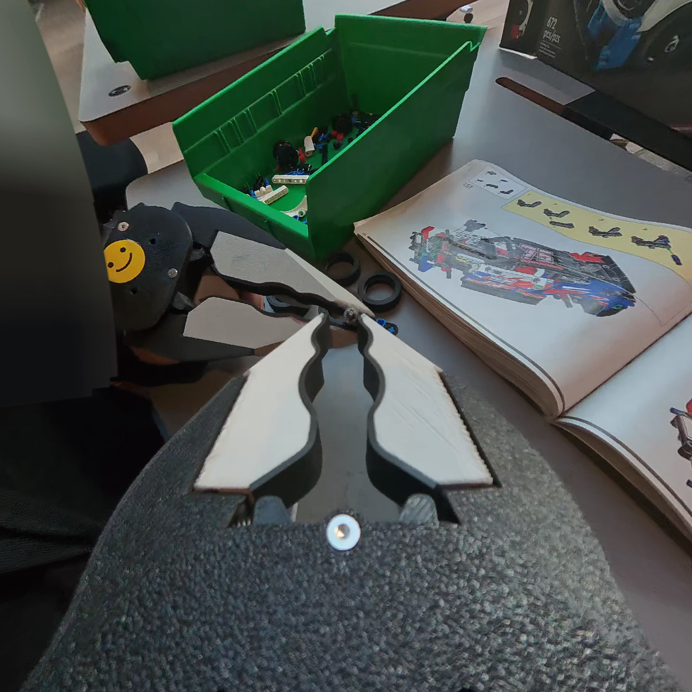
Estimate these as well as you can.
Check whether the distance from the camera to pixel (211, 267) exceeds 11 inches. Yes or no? no
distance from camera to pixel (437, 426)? Close to 0.078 meters.
